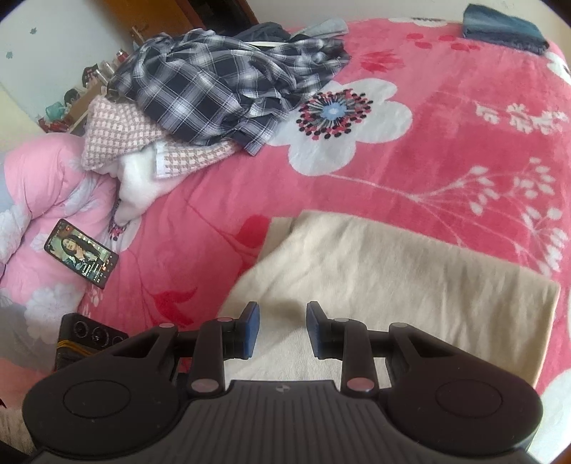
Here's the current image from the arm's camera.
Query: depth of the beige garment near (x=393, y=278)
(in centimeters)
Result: 18.4 centimeters.
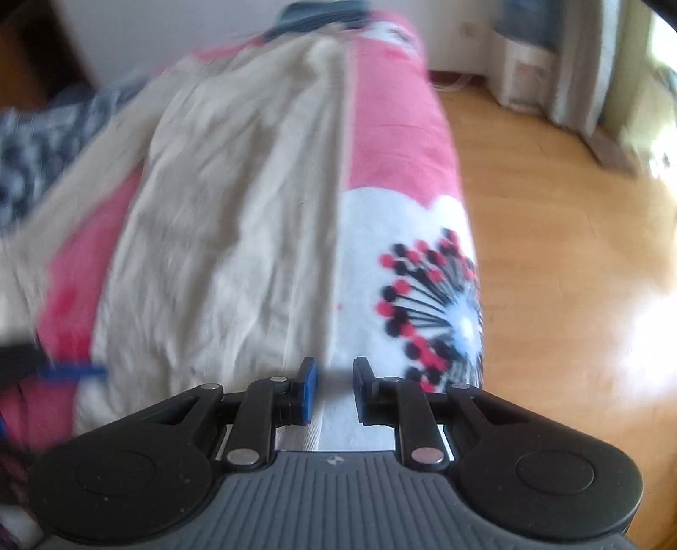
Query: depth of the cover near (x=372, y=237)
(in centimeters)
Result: 20.9 centimeters.
